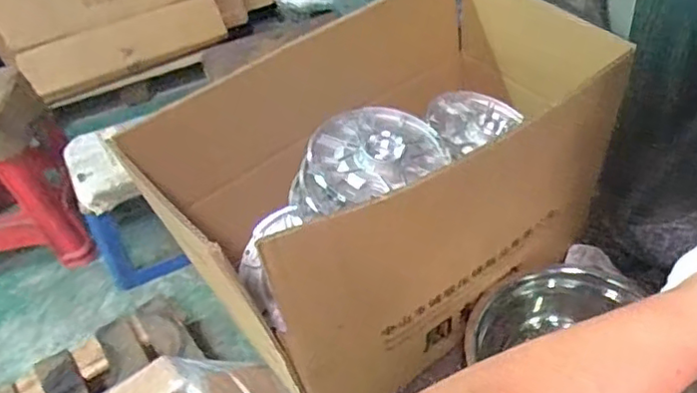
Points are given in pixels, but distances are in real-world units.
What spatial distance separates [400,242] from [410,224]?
2.1 centimetres

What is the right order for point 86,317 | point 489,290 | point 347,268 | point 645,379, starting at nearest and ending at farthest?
point 645,379, point 347,268, point 489,290, point 86,317

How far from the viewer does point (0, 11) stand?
2058 millimetres

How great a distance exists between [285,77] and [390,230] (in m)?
0.295

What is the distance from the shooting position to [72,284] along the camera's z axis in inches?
70.80

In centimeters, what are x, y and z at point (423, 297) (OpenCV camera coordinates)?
(8.0, 10.7, 65.8)

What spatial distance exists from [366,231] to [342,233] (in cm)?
2.5

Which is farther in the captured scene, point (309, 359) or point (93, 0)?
point (93, 0)

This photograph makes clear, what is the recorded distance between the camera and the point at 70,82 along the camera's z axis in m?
2.061

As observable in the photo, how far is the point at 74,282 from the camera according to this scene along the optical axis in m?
1.798

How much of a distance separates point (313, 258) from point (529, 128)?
235mm

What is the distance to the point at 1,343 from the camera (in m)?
1.769

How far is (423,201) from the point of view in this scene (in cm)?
56.4

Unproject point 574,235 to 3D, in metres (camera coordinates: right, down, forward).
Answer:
(0.304, 0.052, 0.818)

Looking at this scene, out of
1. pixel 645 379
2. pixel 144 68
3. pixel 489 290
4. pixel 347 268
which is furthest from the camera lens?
pixel 144 68

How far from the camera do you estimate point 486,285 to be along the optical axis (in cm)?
73.6

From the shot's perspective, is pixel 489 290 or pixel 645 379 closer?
pixel 645 379

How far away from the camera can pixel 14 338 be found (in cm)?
176.9

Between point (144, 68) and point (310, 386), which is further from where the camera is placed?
point (144, 68)

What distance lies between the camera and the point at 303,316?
0.589 m

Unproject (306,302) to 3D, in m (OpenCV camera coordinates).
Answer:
(-0.037, 0.098, 0.581)

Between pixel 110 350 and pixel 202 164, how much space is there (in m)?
0.961

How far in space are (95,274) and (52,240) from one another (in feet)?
0.869
